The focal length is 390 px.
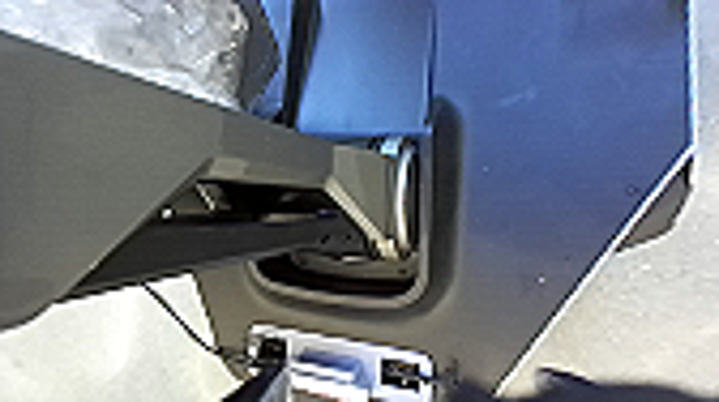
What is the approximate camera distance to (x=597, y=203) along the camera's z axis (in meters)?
0.335

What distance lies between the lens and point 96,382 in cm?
108.7

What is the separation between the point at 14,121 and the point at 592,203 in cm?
37.9

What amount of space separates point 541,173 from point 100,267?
0.341 metres

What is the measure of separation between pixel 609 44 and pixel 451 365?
333 mm

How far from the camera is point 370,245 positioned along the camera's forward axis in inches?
13.38

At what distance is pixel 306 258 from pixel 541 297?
0.901 ft

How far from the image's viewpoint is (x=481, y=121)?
0.374m

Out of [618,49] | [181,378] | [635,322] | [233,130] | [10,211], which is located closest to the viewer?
[10,211]

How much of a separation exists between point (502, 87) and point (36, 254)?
1.215 ft

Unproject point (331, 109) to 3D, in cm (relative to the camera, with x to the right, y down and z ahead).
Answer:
(-3.4, -11.6, 47.9)

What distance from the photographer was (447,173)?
379 mm

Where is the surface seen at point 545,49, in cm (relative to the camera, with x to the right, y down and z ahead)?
(17.5, -14.5, 36.1)

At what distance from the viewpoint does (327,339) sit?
45.5 cm

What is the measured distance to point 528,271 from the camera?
35.3 centimetres

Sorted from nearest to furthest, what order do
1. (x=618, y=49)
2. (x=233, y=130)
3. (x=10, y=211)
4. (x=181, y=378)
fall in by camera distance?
(x=10, y=211) → (x=233, y=130) → (x=618, y=49) → (x=181, y=378)

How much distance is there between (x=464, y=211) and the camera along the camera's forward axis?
37.1 centimetres

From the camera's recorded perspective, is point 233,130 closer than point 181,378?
Yes

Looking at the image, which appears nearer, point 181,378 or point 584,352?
point 584,352

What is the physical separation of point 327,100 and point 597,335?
20.59 inches

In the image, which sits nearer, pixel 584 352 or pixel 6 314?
pixel 6 314

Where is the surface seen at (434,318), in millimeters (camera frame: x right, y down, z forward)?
(75, 115, 382)

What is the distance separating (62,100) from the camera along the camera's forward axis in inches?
4.61
